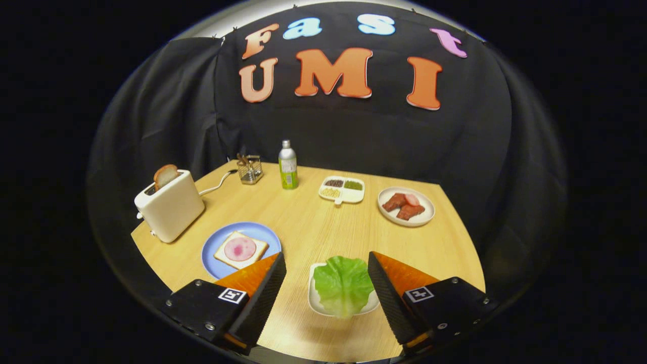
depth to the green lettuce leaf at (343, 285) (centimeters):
25.0
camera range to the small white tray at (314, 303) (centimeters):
22.9
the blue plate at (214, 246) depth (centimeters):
31.8
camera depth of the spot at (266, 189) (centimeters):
60.5
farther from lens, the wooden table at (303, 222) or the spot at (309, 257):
wooden table at (303, 222)
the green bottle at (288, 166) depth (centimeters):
55.0
